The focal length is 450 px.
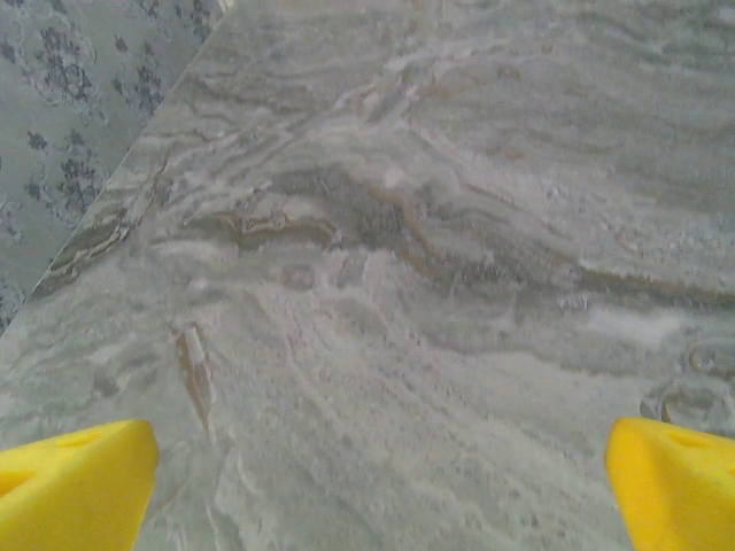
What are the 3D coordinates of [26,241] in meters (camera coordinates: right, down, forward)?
(-0.231, -0.023, 0.297)

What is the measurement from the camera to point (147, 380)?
0.662 feet

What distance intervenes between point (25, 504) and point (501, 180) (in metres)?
0.221

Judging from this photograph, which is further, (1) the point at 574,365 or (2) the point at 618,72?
(2) the point at 618,72

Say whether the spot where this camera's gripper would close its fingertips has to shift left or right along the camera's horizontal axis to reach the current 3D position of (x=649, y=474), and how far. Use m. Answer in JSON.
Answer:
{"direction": "right", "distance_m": 0.048}

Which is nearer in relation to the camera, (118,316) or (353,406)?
(353,406)

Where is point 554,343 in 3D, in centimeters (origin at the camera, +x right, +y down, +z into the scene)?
(7.3, 2.7, 18.2)

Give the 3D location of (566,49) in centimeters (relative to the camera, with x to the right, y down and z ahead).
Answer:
(12.3, -14.4, 28.4)

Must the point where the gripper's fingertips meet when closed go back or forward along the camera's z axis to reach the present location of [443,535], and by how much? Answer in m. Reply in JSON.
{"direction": "forward", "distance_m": 0.058}

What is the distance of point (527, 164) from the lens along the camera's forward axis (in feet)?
0.776

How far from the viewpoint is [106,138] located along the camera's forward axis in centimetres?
35.3

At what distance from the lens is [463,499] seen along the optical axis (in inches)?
6.15

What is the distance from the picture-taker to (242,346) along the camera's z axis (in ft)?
0.669

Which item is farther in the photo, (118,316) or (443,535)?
(118,316)

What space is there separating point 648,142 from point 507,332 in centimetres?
13.5

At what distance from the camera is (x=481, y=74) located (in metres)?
0.284

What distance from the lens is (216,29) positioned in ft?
1.222

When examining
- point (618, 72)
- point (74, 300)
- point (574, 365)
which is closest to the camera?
point (574, 365)

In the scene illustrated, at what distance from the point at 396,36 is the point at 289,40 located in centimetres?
8.4

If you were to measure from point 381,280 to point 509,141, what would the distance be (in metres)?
0.110

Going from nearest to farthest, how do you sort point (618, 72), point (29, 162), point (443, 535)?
point (443, 535) → point (618, 72) → point (29, 162)

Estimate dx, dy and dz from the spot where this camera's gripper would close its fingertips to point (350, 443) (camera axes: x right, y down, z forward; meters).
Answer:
(-0.010, 0.029, 0.080)

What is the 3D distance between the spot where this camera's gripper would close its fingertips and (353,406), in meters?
0.090

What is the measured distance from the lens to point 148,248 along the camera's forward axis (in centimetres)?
24.7

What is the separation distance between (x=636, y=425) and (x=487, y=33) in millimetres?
298

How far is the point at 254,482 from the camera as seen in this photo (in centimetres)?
17.0
